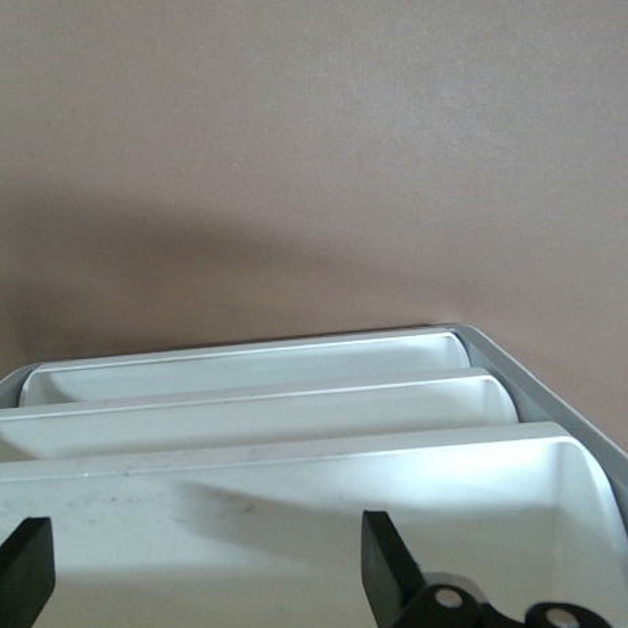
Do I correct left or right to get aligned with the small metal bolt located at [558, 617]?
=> Right for the small metal bolt located at [558, 617].
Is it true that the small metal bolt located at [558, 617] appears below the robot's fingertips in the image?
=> Yes.
